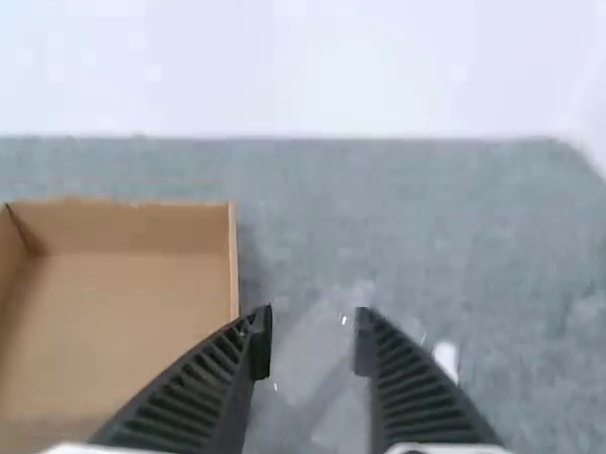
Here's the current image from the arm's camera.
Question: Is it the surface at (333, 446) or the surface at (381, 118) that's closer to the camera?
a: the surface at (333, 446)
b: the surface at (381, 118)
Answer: a

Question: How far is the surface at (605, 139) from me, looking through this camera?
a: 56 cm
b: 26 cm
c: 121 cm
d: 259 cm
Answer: a

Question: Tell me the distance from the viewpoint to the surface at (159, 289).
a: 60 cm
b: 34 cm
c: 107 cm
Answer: b

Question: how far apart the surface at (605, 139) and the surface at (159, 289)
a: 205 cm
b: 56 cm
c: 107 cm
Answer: b

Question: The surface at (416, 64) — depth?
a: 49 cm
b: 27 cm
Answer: a

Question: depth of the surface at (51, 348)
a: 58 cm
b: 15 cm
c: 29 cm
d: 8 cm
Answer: c

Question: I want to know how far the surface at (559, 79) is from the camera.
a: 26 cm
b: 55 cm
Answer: b

